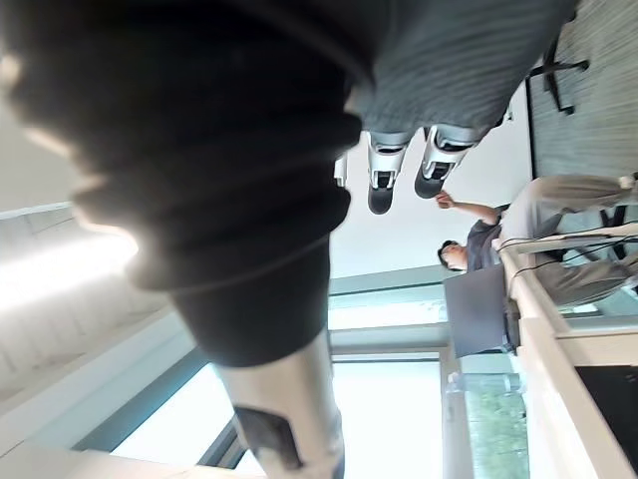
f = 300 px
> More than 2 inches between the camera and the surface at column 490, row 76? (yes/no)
yes
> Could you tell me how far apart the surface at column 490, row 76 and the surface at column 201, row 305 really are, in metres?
Looks like 0.089 metres.
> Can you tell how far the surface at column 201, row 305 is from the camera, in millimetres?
Around 64 millimetres.
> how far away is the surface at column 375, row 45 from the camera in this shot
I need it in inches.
Looks like 2.5 inches.
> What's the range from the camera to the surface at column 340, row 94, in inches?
About 2.4 inches.
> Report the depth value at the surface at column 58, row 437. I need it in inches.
Close to 60.5 inches.
